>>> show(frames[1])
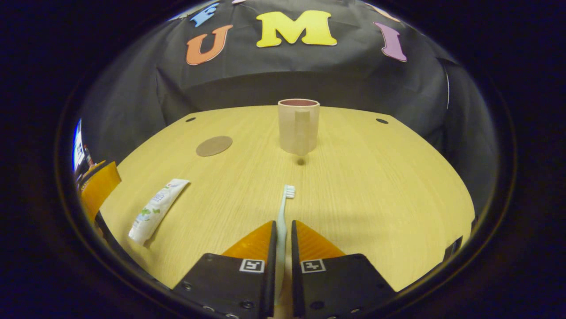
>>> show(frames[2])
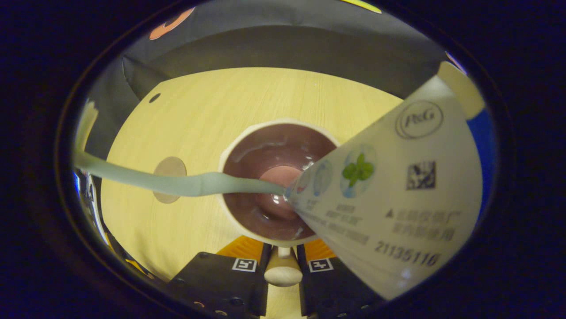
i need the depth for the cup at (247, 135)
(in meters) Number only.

0.098

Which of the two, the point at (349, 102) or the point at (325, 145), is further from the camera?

point at (349, 102)

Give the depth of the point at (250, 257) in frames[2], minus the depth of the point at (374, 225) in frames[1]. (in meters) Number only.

-0.060

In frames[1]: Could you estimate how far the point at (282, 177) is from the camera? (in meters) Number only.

0.216

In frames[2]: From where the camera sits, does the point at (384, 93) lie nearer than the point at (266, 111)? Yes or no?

No

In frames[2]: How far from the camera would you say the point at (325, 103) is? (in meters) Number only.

0.273

